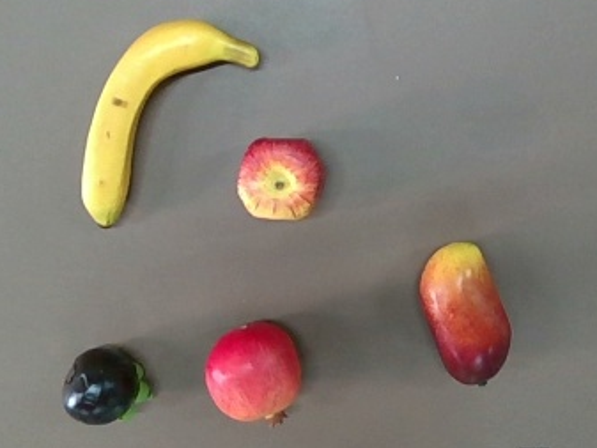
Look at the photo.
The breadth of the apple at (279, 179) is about 6.4 cm.
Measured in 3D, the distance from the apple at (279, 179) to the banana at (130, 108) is 12.7 cm.
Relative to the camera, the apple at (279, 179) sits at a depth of 51.3 cm.
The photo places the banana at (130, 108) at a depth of 52.2 cm.
